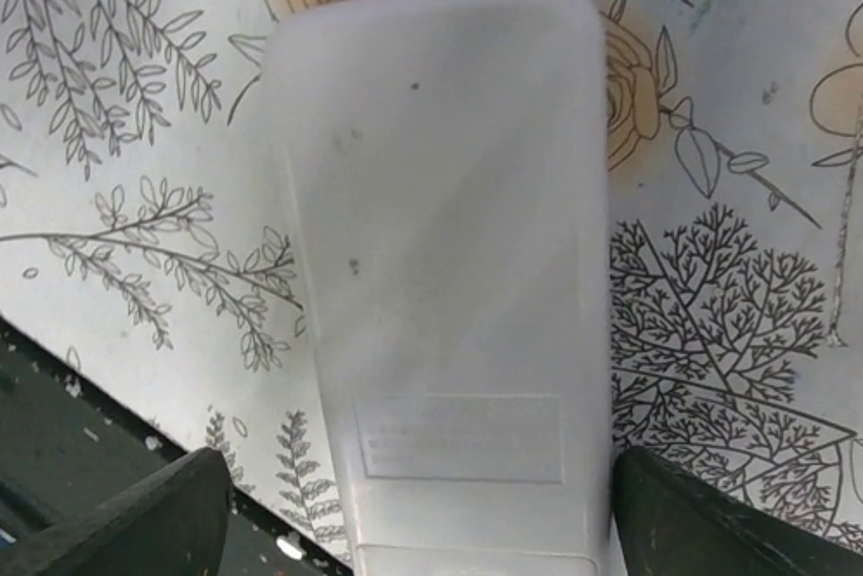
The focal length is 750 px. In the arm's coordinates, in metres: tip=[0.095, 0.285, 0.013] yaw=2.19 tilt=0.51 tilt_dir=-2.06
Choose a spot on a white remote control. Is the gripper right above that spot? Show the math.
White remote control: at (435, 91)
Spot straight below the gripper: (420, 464)
Offset right in the image ≈ 0.006 m
Offset up in the image ≈ 0.070 m
Image right, in the arm's axes = (cos(yaw), sin(yaw)) = (cos(2.19), sin(2.19)) = (-0.580, 0.814)
Image up, in the arm's axes = (-sin(yaw), cos(yaw)) = (-0.814, -0.580)
Move = offset right × image right + offset up × image up = 0.006 × (-0.580, 0.814) + 0.070 × (-0.814, -0.580) = (-0.060, -0.036) m
Target = tip + move = (0.095, 0.285) + (-0.060, -0.036) = (0.035, 0.249) m
Length of the move = √((-0.060)² + (-0.036)²) = 0.070 m
Lined up (within 0.02 m)? 0.070 ≥ 0.02, so no
